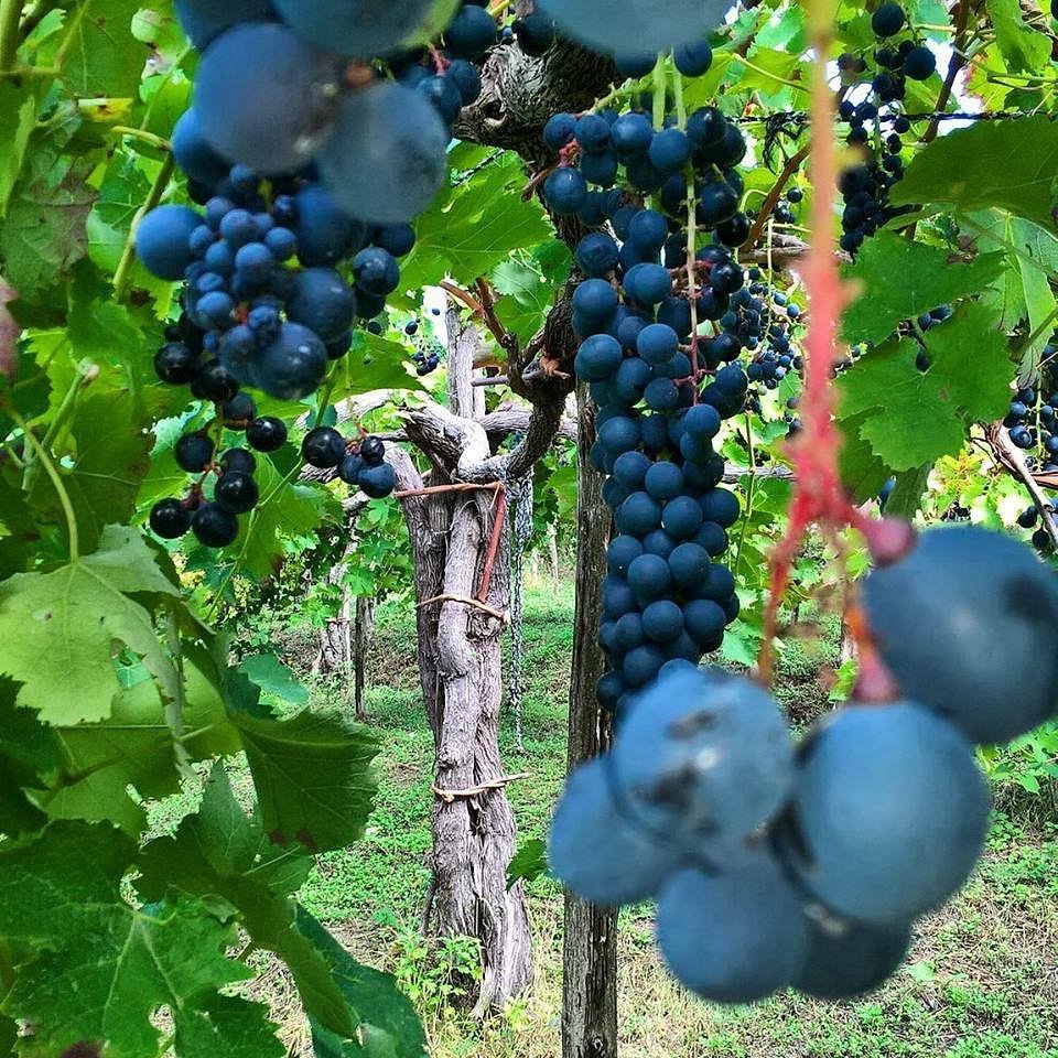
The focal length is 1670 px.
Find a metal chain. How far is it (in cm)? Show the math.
Position in the image: (516, 583)
Edges: (518, 748), (520, 477)
Span in pixels = √((520 - 518)² + (748 - 477)²) = 271 px
Physical span ≈ 48.5 cm
Depth = focal length × physical span / span in pixels = 1670 × 48.5 / 271 = 298.9 cm
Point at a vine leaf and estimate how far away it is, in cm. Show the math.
Position in the image: (248, 887)
Edges: (186, 819), (354, 1028)
Span in pixels = √((354 - 186)² + (1028 - 819)²) = 268 px
Physical span ≈ 11.6 cm
Depth = focal length × physical span / span in pixels = 1670 × 11.6 / 268 = 72.3 cm
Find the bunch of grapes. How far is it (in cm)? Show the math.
Position in the image: (658, 373)
Edges: (640, 112), (654, 677)
Span in pixels = √((654 - 640)² + (677 - 112)²) = 565 px
Physical span ≈ 22.2 cm
Depth = focal length × physical span / span in pixels = 1670 × 22.2 / 565 = 65.6 cm
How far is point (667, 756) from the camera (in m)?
0.376
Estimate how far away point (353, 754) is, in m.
0.730
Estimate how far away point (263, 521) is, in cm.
93.8
